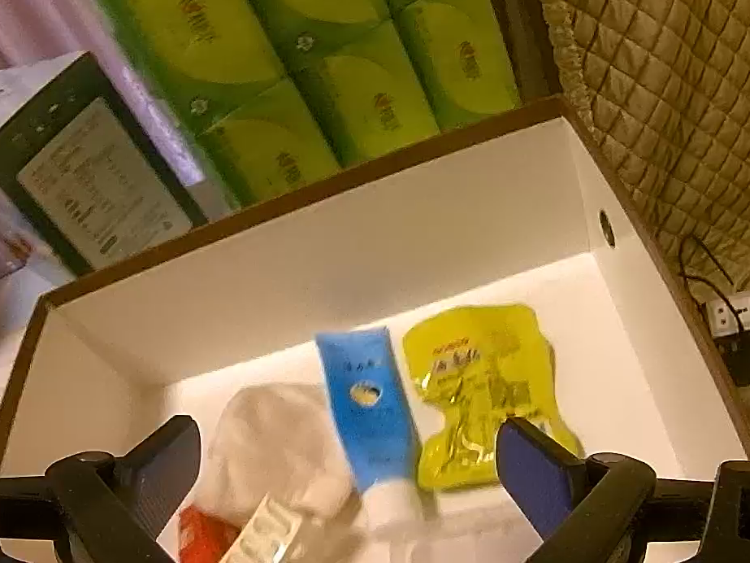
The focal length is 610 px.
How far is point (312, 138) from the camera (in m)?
0.425
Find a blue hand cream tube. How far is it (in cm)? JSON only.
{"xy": [370, 410], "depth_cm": 33.7}
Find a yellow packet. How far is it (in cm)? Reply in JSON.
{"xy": [479, 363], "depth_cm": 32.1}
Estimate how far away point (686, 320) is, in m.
0.190
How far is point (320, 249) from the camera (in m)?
0.347
